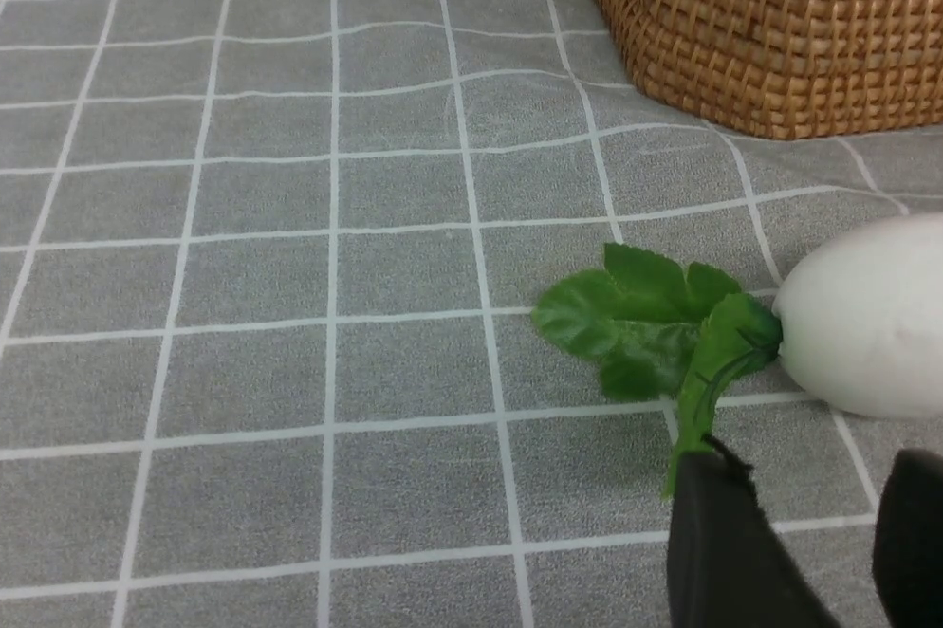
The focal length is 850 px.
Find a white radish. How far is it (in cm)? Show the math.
Position in the image: (929, 306)
Edges: (923, 215), (933, 415)
Span in pixels = √((933 − 923)² + (415 − 215)²) = 200 px
Actual span ≈ 5.3 cm
Distance = focal length × actual span ÷ span in pixels = 850 × 5.3 ÷ 200 = 22.5 cm
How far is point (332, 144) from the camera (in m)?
0.331
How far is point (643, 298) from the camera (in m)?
0.249
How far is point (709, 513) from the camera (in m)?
0.094
